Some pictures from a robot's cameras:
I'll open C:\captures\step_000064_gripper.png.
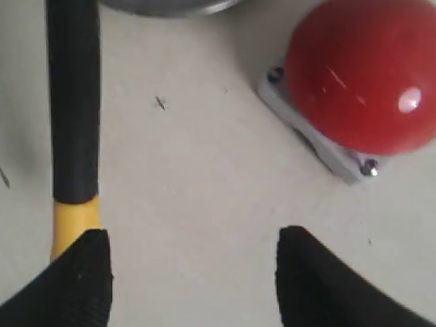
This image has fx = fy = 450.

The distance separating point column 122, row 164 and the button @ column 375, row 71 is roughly 5.8 in.
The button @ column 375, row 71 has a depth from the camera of 8.4 in.
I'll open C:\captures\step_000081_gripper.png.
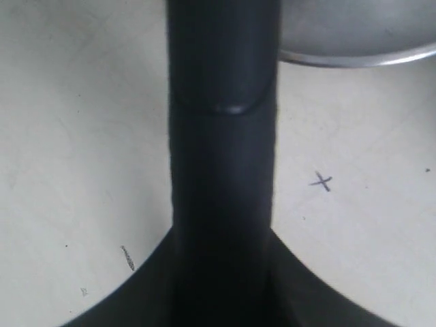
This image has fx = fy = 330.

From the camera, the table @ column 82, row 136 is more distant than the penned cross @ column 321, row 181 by 1.1 in.
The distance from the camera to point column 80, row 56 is 6.8 in.
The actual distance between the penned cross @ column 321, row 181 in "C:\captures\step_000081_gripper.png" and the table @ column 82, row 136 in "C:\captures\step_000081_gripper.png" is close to 4.7 in.
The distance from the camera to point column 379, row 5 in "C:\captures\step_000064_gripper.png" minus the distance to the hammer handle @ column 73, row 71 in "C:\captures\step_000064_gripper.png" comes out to 1.4 in.
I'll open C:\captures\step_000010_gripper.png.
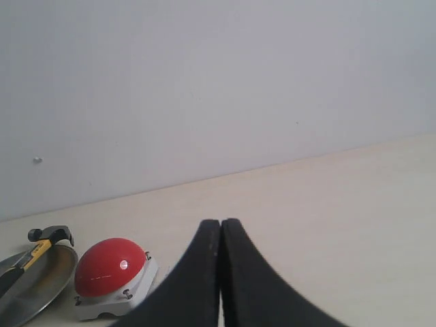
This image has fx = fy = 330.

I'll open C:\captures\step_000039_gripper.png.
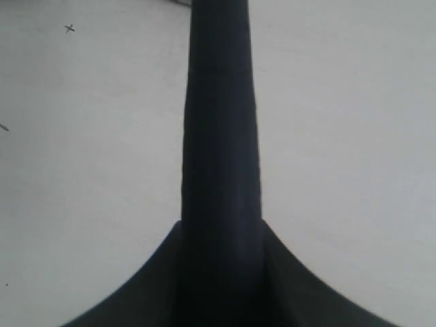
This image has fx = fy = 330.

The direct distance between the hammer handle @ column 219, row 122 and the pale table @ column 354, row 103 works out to 8.5 in.
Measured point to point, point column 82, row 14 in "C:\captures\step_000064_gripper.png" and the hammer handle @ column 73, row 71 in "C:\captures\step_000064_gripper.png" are 0.9 in apart.
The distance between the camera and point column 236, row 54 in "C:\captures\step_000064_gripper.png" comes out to 10.9 in.
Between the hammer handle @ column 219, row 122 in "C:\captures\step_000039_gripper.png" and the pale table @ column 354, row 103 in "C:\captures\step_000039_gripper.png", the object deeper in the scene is the pale table.
